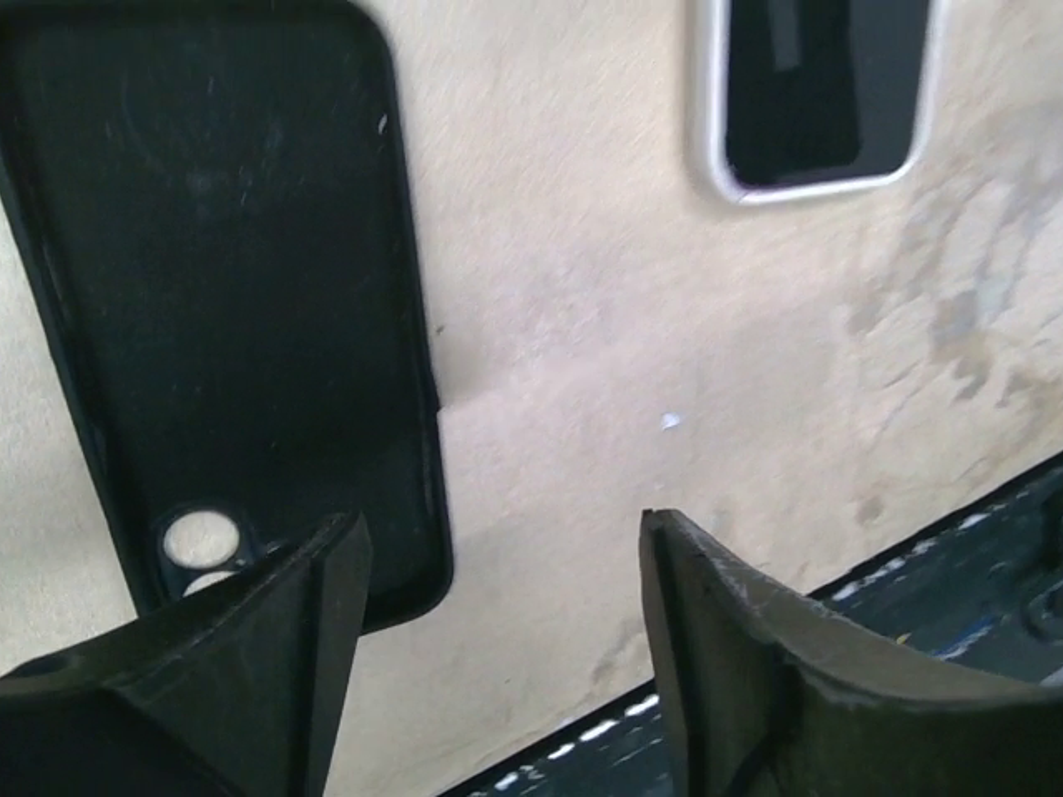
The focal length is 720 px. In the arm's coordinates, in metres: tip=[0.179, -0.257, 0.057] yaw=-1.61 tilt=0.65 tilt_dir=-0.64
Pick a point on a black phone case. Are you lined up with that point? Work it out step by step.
Black phone case: pixel (193, 120)
Where the gripper would land if it went straight down: (443, 447)
Error right in the picture ≈ -0.050 m
Error up in the picture ≈ 0.080 m
Picture right, in the arm's axes = (cos(yaw), sin(yaw)) = (cos(-1.61), sin(-1.61)) = (-0.039, -0.999)
Picture up, in the arm's axes = (-sin(yaw), cos(yaw)) = (0.999, -0.039)
Move = error right × picture right + error up × picture up = -0.050 × (-0.039, -0.999) + 0.080 × (0.999, -0.039) = (0.082, 0.047) m
Target = tip + move = (0.179, -0.257) + (0.082, 0.047) = (0.261, -0.210) m
Length of the move = √(0.082² + 0.047²) = 0.095 m
Lined up (within 0.02 m)? 0.095 ≥ 0.02, so no
